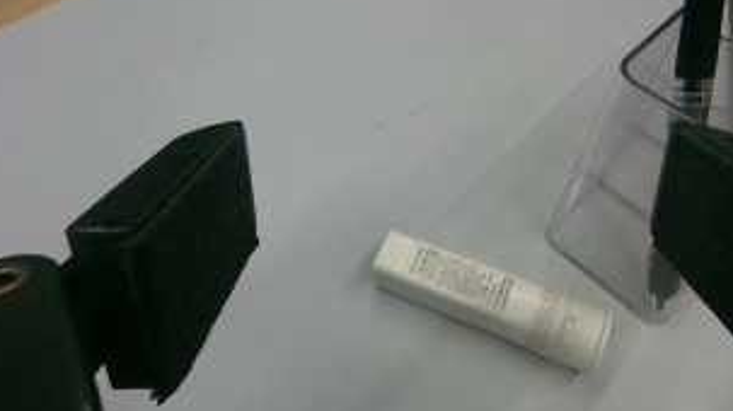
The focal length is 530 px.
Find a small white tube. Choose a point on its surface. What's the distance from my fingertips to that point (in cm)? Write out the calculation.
Where the fingertips would meet: at (466, 204), depth ≈ 11.2 cm
Small white tube: at (480, 296), depth ≈ 19.2 cm
Ahead = object depth - fingertip depth = 19.2 - 11.2 = 8.0 cm
Right of the fingertips ≈ 1.3 cm
Down from the fingertips ≈ 3.8 cm
Total distance = √(ahead² + right² + down²) = √(8.0² + 1.3² + 3.8²) = 9.0 cm
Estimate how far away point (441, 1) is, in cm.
32.1
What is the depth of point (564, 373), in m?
0.197
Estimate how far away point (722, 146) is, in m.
0.087
